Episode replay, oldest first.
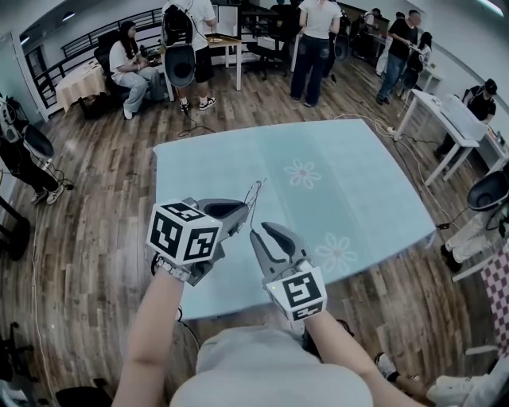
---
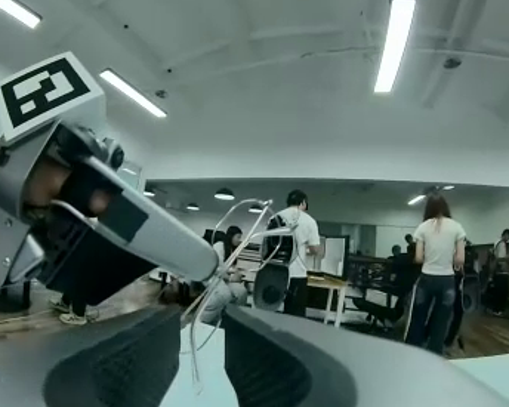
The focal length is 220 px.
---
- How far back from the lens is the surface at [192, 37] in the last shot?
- I'd estimate 2.36 m.
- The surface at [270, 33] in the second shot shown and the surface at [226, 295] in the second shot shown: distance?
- The distance is about 3.09 m.
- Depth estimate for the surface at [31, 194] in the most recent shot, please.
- It's 0.09 m away.
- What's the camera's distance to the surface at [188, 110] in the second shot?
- Roughly 3.80 m.
